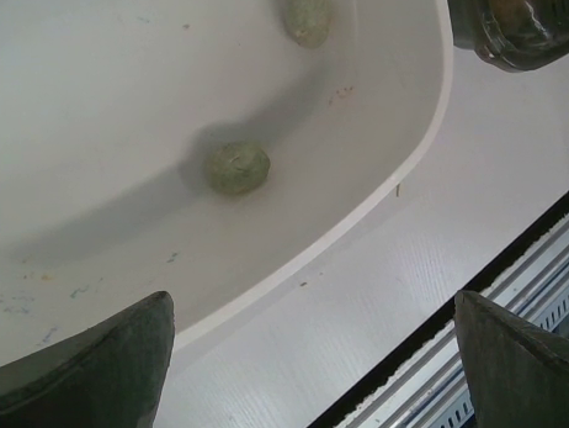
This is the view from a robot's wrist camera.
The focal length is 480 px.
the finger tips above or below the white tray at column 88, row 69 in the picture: below
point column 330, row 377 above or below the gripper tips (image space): below
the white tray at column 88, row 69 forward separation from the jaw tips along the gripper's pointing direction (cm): 13.0
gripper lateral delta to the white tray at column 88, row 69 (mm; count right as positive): -109
